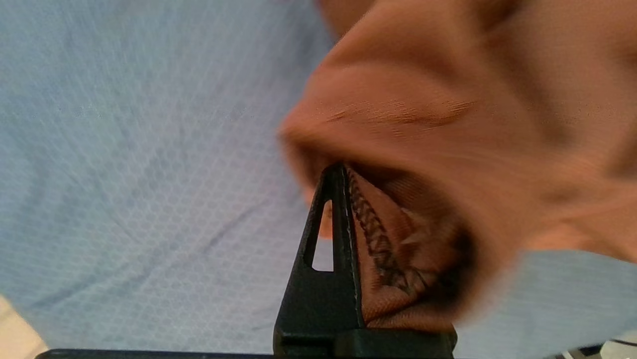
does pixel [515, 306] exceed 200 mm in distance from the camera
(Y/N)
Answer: Y
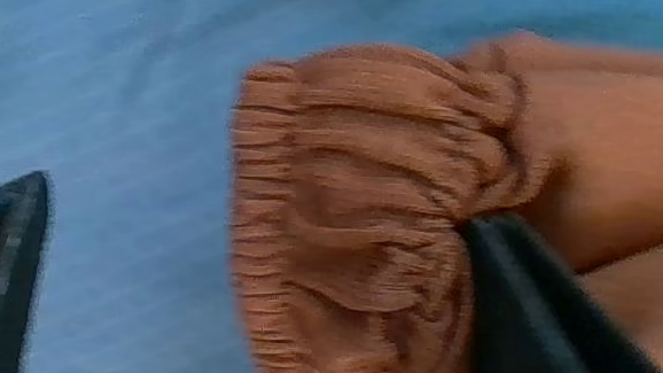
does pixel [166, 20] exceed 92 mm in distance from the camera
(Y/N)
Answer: Y
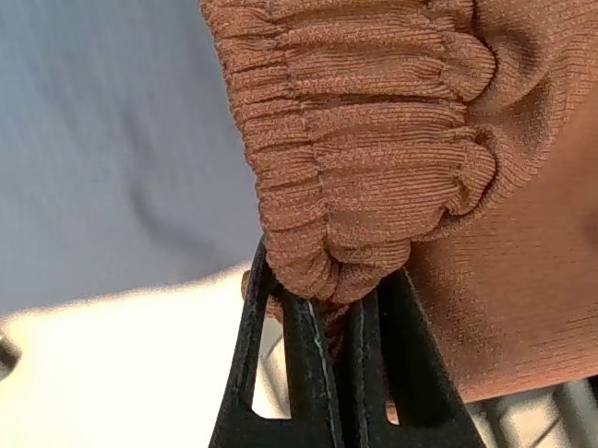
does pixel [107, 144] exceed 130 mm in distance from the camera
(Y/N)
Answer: Y
